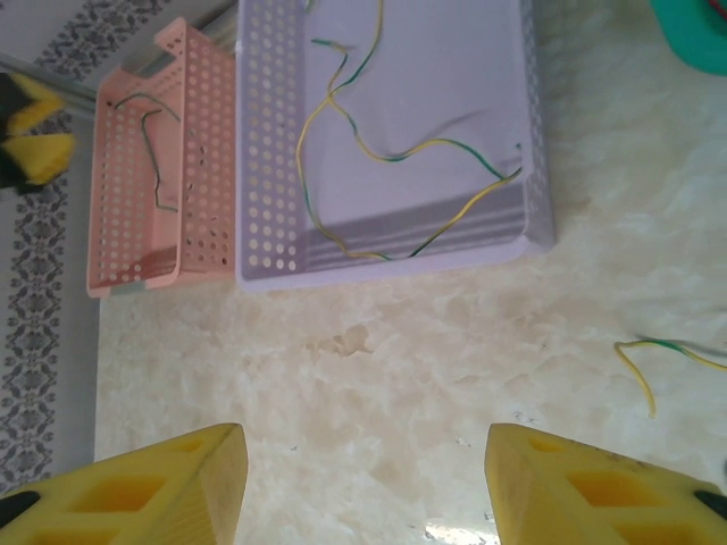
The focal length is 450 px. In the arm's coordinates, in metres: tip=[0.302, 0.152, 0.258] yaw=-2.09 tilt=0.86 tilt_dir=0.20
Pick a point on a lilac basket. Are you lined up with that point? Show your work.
Lilac basket: at (450, 73)
Where the gripper would land if it went straight down: (596, 375)
Gap right in the image ≈ -0.089 m
Gap up in the image ≈ 0.244 m
Image right, in the arm's axes = (cos(yaw), sin(yaw)) = (cos(-2.09), sin(-2.09)) = (-0.496, -0.868)
Image up, in the arm's axes = (-sin(yaw), cos(yaw)) = (0.868, -0.496)
Move = gap right × image right + gap up × image up = -0.089 × (-0.496, -0.868) + 0.244 × (0.868, -0.496) = (0.256, -0.044) m
Goal = tip + move = (0.302, 0.152) + (0.256, -0.044) = (0.558, 0.108) m
Length of the move = √(0.256² + (-0.044)²) = 0.260 m
Lined up (within 0.02 m)? 0.260 ≥ 0.02, so no
